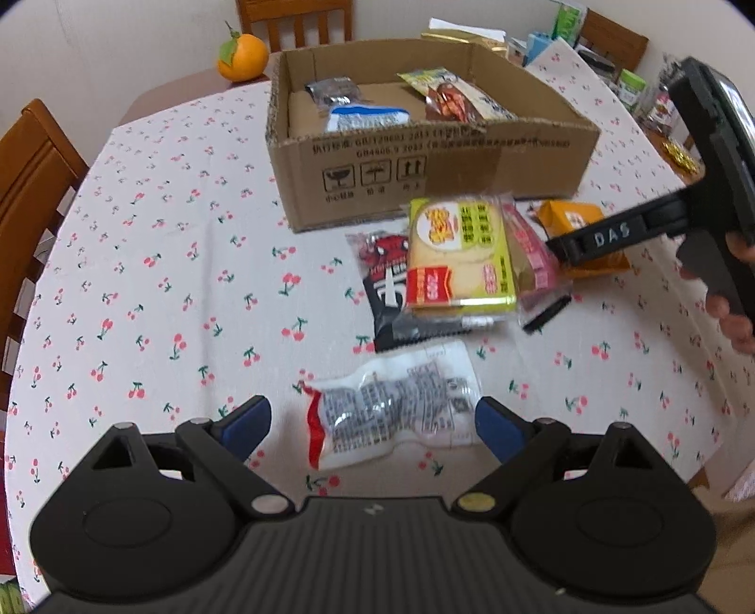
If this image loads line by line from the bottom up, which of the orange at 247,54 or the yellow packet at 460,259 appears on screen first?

The yellow packet

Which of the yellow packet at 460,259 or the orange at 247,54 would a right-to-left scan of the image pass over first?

The yellow packet

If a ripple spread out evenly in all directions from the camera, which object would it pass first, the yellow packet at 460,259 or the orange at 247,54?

The yellow packet

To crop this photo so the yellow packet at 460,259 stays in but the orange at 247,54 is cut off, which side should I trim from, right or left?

Left

